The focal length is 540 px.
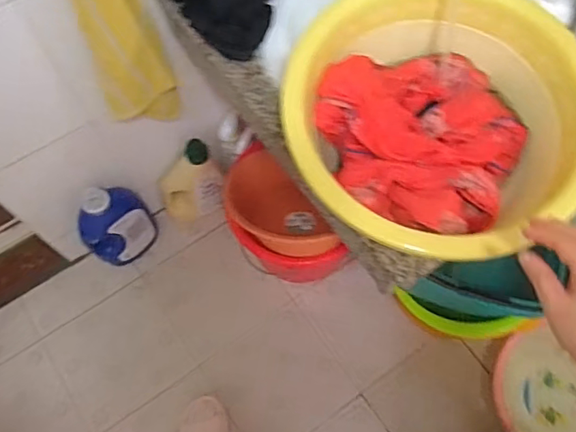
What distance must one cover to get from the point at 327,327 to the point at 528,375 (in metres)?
0.544

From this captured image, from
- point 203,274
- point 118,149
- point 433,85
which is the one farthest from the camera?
point 203,274

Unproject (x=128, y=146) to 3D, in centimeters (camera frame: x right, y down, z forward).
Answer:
(-39.3, -17.1, 134.6)

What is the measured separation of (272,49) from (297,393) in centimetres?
90.5

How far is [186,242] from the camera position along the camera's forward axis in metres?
1.519

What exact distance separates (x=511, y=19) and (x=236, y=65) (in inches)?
16.42

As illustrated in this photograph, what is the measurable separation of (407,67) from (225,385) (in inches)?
38.17

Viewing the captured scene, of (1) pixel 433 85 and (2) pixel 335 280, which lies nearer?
(1) pixel 433 85

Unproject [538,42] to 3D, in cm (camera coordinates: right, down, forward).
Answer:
(32.1, -22.2, 67.9)

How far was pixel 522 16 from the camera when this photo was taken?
0.677 metres

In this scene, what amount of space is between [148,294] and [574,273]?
124.4 centimetres

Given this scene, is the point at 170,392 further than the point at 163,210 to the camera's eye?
No

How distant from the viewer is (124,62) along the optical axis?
97.8 cm

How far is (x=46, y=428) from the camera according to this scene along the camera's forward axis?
1396 millimetres

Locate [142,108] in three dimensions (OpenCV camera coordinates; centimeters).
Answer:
(-29.3, -21.8, 110.2)

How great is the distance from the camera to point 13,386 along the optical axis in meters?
1.437

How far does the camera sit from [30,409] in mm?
1413

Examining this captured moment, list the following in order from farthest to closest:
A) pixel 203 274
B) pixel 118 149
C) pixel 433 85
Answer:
pixel 203 274 > pixel 118 149 > pixel 433 85

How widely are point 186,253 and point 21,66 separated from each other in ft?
2.186

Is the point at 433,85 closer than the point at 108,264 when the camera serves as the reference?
Yes

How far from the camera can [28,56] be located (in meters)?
0.990

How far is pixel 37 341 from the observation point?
148.9 cm

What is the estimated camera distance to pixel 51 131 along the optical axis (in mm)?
1201
